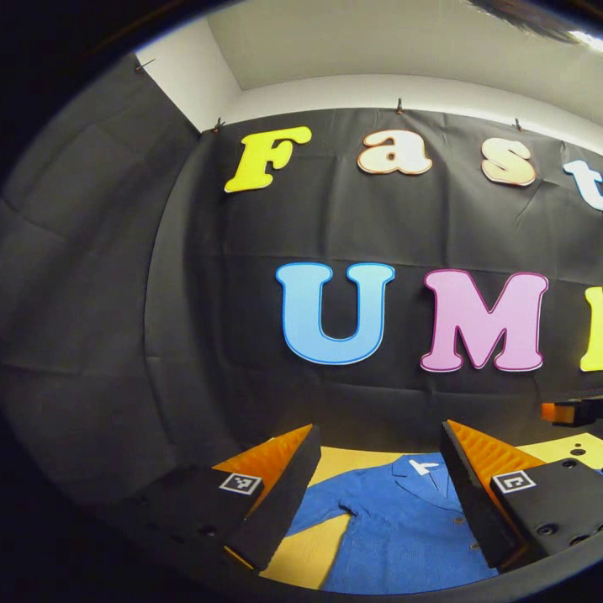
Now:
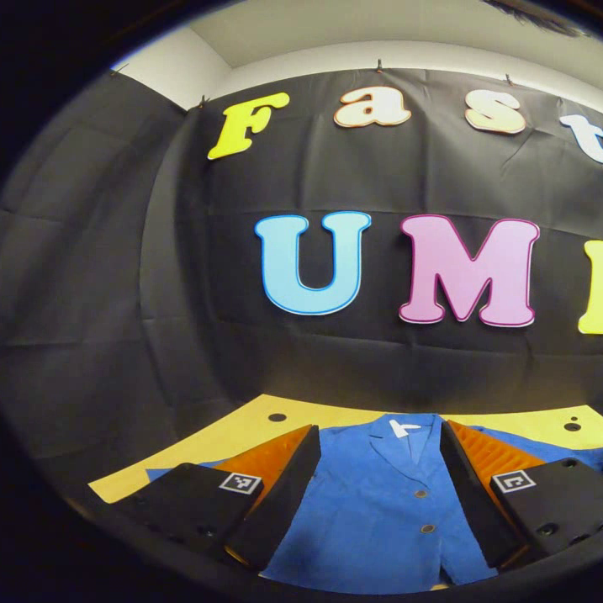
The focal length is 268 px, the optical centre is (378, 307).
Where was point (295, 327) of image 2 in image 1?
[315, 376]
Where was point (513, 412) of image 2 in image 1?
[522, 445]
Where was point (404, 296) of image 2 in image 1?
[425, 347]
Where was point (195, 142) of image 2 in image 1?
[209, 170]
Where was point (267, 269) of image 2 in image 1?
[288, 317]
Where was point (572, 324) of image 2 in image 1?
[575, 364]
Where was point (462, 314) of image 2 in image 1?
[479, 362]
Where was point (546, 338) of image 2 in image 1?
[552, 378]
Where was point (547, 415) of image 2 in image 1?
[552, 444]
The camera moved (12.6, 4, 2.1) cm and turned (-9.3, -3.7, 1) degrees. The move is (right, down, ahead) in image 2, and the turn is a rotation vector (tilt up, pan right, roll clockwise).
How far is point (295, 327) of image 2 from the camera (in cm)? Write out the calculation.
Match in image 1: (315, 376)
Lens distortion: too large to triangulate
Estimated depth: about 86.4 cm
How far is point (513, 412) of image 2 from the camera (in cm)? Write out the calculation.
Match in image 1: (522, 445)
Lens distortion: too large to triangulate
Estimated depth: about 82.5 cm
